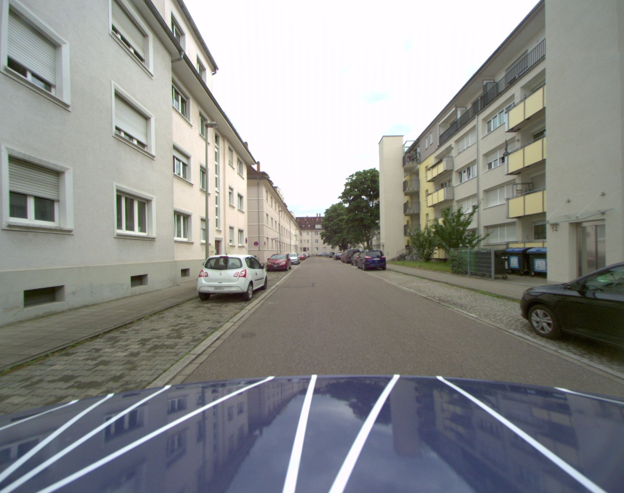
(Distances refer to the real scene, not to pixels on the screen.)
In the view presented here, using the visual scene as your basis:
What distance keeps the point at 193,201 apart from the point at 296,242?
5608cm

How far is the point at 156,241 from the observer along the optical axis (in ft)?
31.1

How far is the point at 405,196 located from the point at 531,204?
22114 millimetres

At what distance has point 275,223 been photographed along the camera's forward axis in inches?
1465

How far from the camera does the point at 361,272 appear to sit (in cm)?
1819

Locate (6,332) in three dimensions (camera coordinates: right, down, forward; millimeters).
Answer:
(-5943, 1678, 4779)

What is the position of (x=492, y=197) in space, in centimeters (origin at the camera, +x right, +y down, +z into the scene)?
(1354, -365, 1819)

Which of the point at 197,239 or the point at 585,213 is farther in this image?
the point at 197,239

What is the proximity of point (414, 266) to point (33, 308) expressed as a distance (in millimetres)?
20595

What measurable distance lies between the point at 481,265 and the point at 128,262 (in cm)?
1463

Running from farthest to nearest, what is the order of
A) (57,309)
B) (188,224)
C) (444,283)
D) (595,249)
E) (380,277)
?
1. (380,277)
2. (188,224)
3. (444,283)
4. (595,249)
5. (57,309)

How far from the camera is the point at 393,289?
1021 centimetres

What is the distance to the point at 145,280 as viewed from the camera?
8.74 metres

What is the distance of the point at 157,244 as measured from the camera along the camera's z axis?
948 cm

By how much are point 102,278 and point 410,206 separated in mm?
33172

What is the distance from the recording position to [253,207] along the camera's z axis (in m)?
29.3

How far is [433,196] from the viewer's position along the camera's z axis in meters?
25.1

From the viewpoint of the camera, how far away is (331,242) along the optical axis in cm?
7646

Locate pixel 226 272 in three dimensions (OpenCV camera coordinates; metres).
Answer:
(-2.65, 0.82, 7.57)

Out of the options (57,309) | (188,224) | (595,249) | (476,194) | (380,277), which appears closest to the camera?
(57,309)

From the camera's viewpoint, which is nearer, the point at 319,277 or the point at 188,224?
the point at 188,224

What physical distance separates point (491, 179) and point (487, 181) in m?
0.47
